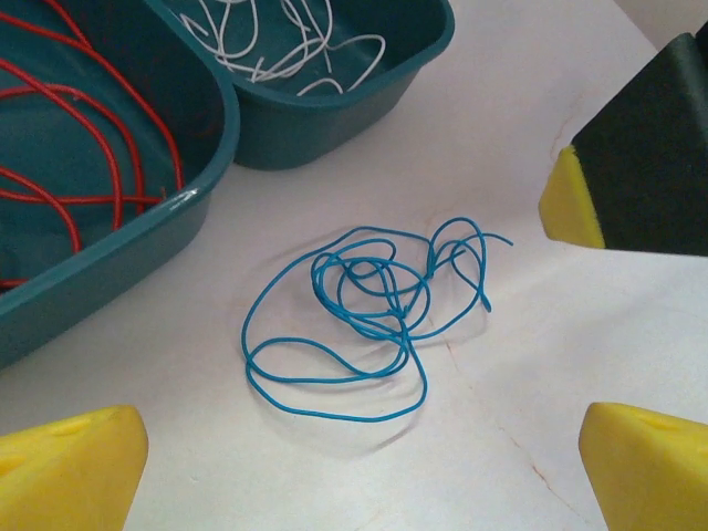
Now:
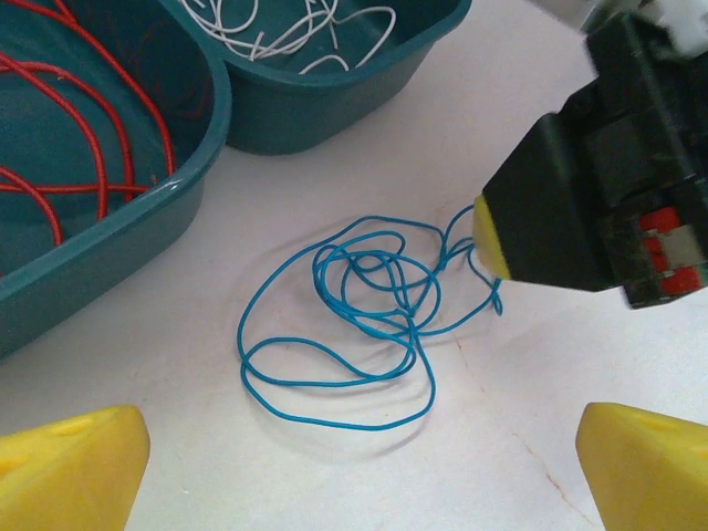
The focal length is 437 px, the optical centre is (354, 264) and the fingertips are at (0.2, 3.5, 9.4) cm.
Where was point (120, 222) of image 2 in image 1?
[134, 232]
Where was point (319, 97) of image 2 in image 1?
[315, 117]
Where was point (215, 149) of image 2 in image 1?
[224, 165]
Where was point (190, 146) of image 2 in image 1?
[201, 161]
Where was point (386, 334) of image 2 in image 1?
[380, 335]
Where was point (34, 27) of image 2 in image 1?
[53, 52]
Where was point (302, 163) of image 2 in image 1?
[299, 177]
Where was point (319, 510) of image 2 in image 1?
[320, 499]
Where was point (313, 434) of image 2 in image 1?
[314, 427]
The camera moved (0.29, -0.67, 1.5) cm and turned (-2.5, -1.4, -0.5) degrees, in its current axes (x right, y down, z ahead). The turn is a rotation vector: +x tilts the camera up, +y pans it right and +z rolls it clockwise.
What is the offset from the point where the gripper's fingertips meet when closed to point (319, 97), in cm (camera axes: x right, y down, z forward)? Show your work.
Same point in image 1: (315, 117)
Lens distortion: small
Corrected for the turn = (315, 117) rotated by (2.5, 1.4, 0.5) degrees = (327, 95)
Parallax in x = 327 - 319 = 8 px, too small to triangulate
Depth by eye ≈ 17.4 cm
Right of the camera = (x - centre x) × depth / focal length = (319 - 354) × 17.4 / 437 = -1.4 cm
Down from the camera = (y - centre y) × depth / focal length = (97 - 264) × 17.4 / 437 = -6.6 cm
From the fingertips = (right, down, depth) - fingertips = (-1.4, -6.6, 17.4) - (0.2, 3.5, 9.4) = (-1.6, -10.1, 8.0) cm
Between the fingers? no
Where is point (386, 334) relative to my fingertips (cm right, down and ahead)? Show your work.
Same point in image 1: (380, 335)
Lens distortion: small
Corrected for the turn = (380, 335) rotated by (2.5, 1.4, 0.5) degrees = (390, 316)
Parallax in y = 316 - 334 = -18 px
Pixels from centre = 316 - 264 = 52 px
Depth = (focal length × move down - pixels from centre × move ahead) / parallax = (437 × (-0.67) - 52 × 1.5) / (-18) = (-292.79 - 78) / (-18) = -370.79 / (-18) = 20.6 cm
Right of the camera = (x - centre x) × depth / focal length = (386 - 354) × 20.6 / 437 = 1.5 cm
Down from the camera = (y - centre y) × depth / focal length = (334 - 264) × 20.6 / 437 = 3.3 cm
From the fingertips = (right, down, depth) - fingertips = (1.5, 3.3, 20.6) - (0.2, 3.5, 9.4) = (1.3, -0.2, 11.2) cm
Between the fingers? no
